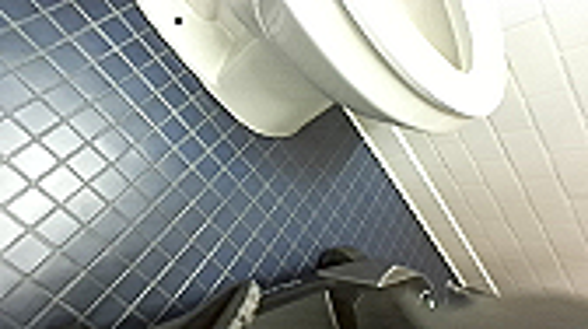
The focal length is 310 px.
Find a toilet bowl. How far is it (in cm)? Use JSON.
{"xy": [393, 57], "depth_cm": 35.9}
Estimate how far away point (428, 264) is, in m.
1.102
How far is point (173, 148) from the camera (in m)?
0.638
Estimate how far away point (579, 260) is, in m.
0.849
